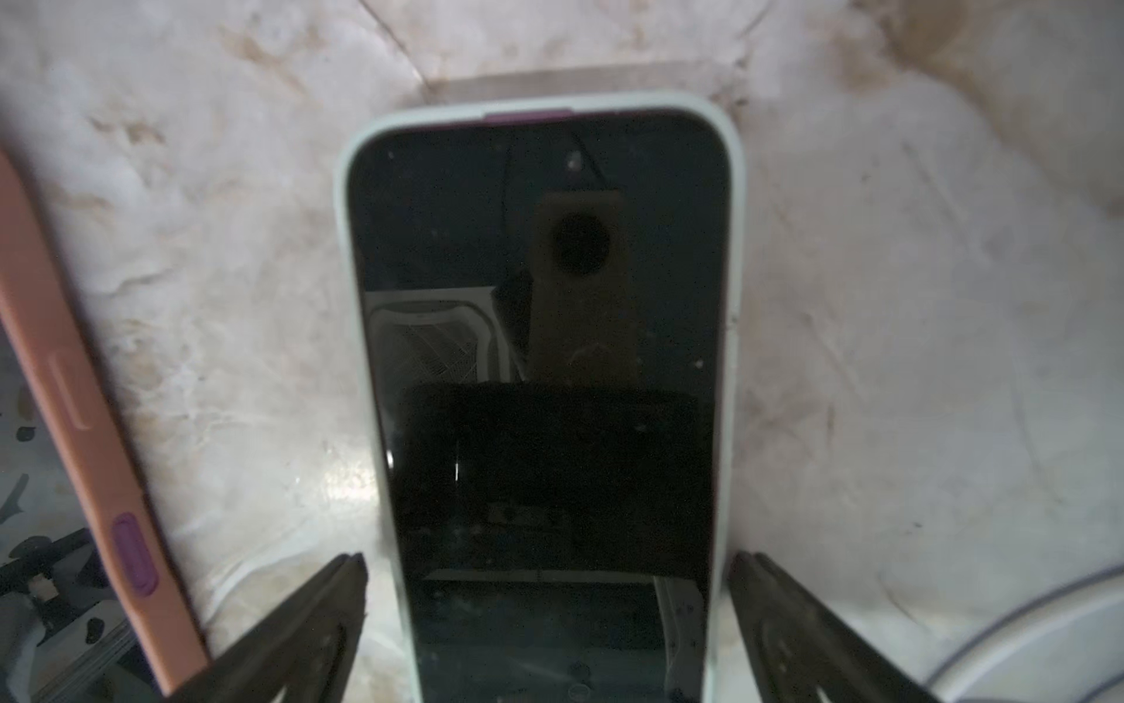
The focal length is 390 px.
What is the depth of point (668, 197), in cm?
7.0
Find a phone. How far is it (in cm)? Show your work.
Location: (540, 225)
Opposite edges: (369, 399), (732, 396)
Span in pixels = sqrt((732 - 369)^2 + (399 - 396)^2) = 363 px
Real span: about 7.4 cm
Depth = focal length * real span / span in pixels = 390 * 7.4 / 363 = 8.0 cm
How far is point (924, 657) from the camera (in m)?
0.100
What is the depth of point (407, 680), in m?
0.111
